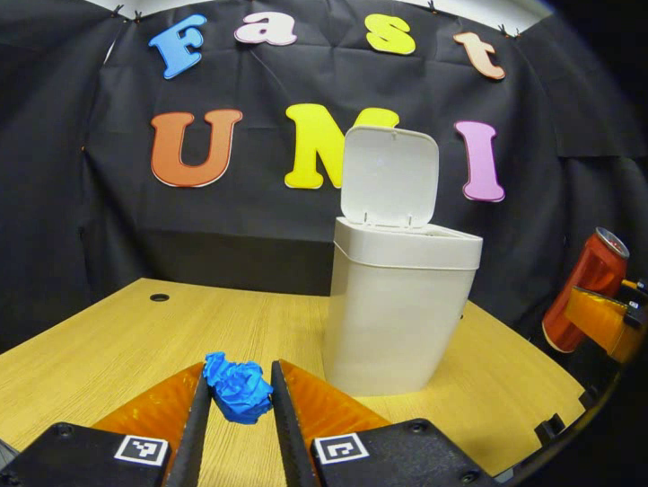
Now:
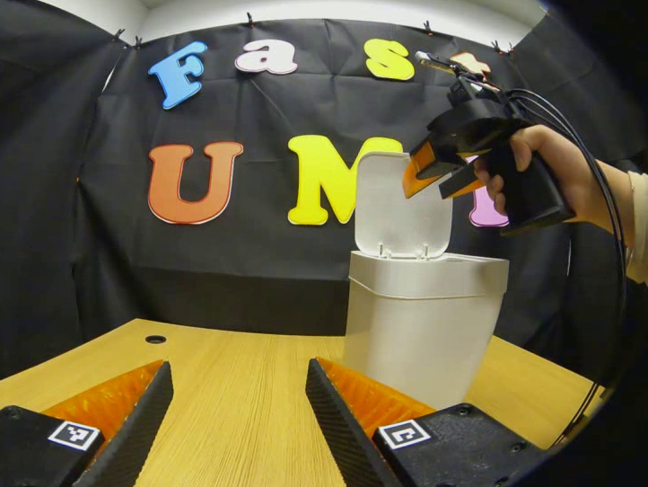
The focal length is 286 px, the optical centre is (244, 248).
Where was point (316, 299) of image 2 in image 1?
[307, 259]
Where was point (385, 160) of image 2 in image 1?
[374, 134]
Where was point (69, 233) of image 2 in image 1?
[76, 200]
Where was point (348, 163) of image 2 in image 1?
[343, 132]
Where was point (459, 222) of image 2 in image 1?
[445, 195]
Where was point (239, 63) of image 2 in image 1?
[238, 34]
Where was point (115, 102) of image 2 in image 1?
[117, 74]
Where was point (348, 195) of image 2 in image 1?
[343, 162]
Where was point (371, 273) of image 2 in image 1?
[347, 239]
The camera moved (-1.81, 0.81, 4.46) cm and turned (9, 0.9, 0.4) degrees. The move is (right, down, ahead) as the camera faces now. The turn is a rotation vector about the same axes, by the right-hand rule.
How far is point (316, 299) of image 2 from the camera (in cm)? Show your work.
Same point in image 1: (307, 259)
Lens distortion: too large to triangulate
Depth by eye ≈ 70.9 cm
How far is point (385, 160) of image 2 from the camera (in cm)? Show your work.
Same point in image 1: (374, 134)
Lens distortion: too large to triangulate
Depth by eye ≈ 39.9 cm
